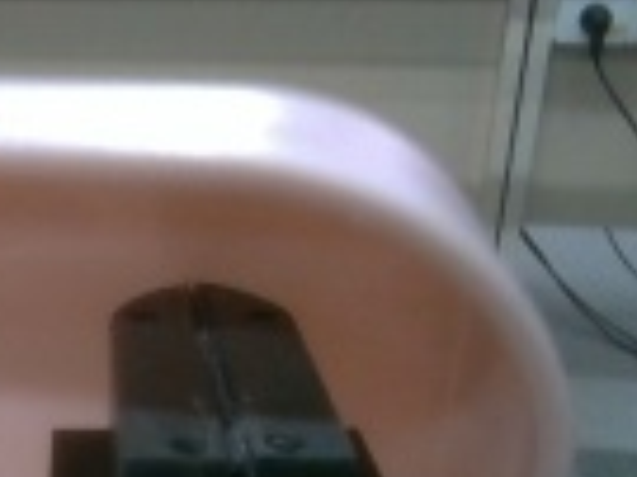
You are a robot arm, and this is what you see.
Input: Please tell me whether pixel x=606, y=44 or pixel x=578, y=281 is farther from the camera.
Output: pixel x=578, y=281
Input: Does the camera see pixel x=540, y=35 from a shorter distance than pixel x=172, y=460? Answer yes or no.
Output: no
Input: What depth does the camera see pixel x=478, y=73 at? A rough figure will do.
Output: 1.4 m
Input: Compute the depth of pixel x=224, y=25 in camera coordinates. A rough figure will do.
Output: 1.4 m
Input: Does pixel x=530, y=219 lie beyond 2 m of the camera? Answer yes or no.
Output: no
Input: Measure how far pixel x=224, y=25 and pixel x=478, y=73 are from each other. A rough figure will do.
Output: 0.3 m
